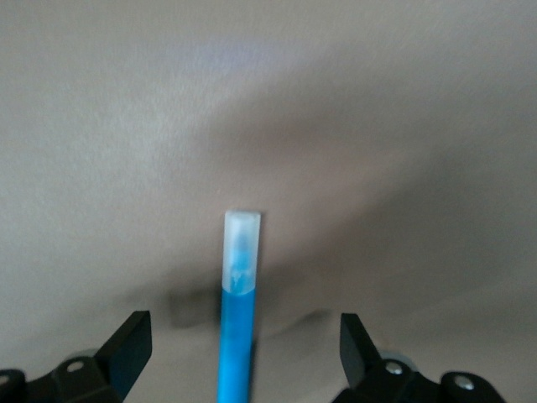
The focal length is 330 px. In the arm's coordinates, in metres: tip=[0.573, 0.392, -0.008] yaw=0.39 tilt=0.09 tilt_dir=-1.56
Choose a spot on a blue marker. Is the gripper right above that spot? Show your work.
Blue marker: at (239, 311)
Where the gripper would land: (249, 321)
Error right in the picture ≈ -0.003 m
Error up in the picture ≈ 0.011 m
Picture right, in the arm's axes = (cos(yaw), sin(yaw)) = (cos(0.39), sin(0.39)) = (0.925, 0.380)
Picture up, in the arm's axes = (-sin(yaw), cos(yaw)) = (-0.380, 0.925)
Move = error right × picture right + error up × picture up = -0.003 × (0.925, 0.380) + 0.011 × (-0.380, 0.925) = (-0.007, 0.009) m
Target = tip + move = (0.573, 0.392) + (-0.007, 0.009) = (0.566, 0.401) m
Distance to move = √((-0.007)² + 0.009²) = 0.011 m
Lined up (within 0.02 m)? 0.011 < 0.02, so yes
